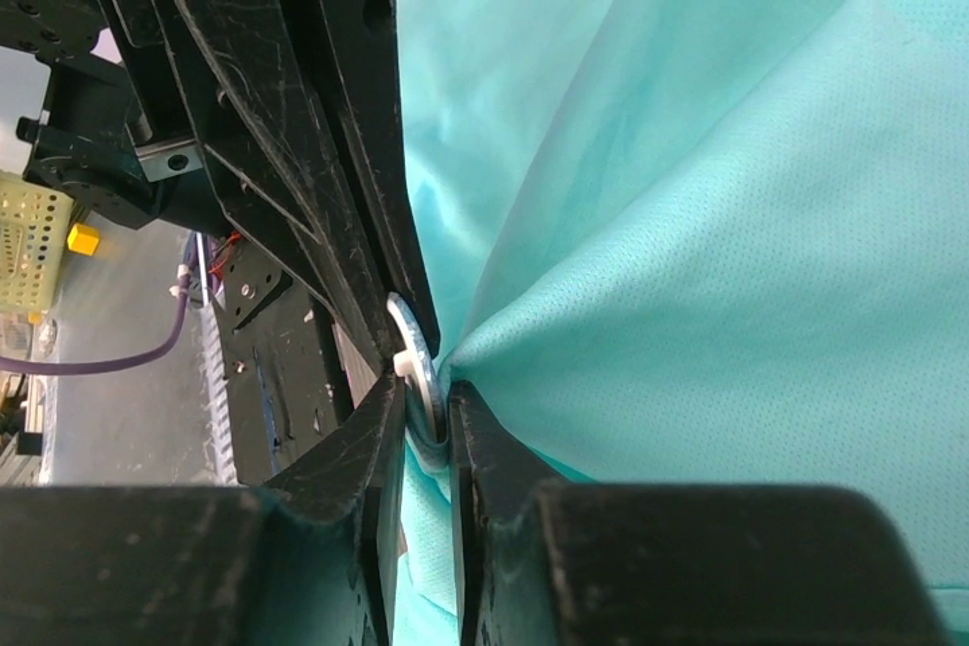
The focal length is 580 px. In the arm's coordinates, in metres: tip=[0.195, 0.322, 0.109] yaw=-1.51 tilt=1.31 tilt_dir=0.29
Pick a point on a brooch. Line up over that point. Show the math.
Brooch: at (415, 361)
Spot straight below the gripper: (574, 428)
Offset right in the picture: about 0.007 m, ignoring height (the point only appears left of the landing spot because of the viewpoint)
Offset up in the picture: about 0.005 m
Picture right, in the arm's axes = (cos(yaw), sin(yaw)) = (cos(-1.51), sin(-1.51)) = (0.061, -0.998)
Picture up, in the arm's axes = (-sin(yaw), cos(yaw)) = (0.998, 0.061)
Move = offset right * picture right + offset up * picture up = 0.007 * (0.061, -0.998) + 0.005 * (0.998, 0.061) = (0.005, -0.007) m
Goal = tip + move = (0.195, 0.322) + (0.005, -0.007) = (0.200, 0.315) m
Length of the move = sqrt(0.005^2 + (-0.007)^2) = 0.009 m
Already lined up (within 0.02 m)? 0.009 < 0.02, so yes
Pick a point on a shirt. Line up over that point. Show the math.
Shirt: at (700, 269)
Spot straight below the gripper: (574, 428)
Offset right in the picture: about 0.050 m
Offset up in the picture: about 0.046 m
Picture right, in the arm's axes = (cos(yaw), sin(yaw)) = (cos(-1.51), sin(-1.51)) = (0.061, -0.998)
Picture up, in the arm's axes = (-sin(yaw), cos(yaw)) = (0.998, 0.061)
Move = offset right * picture right + offset up * picture up = 0.050 * (0.061, -0.998) + 0.046 * (0.998, 0.061) = (0.049, -0.047) m
Goal = tip + move = (0.195, 0.322) + (0.049, -0.047) = (0.244, 0.275) m
Length of the move = sqrt(0.049^2 + (-0.047)^2) = 0.068 m
Already lined up (within 0.02 m)? 0.068 >= 0.02, so no
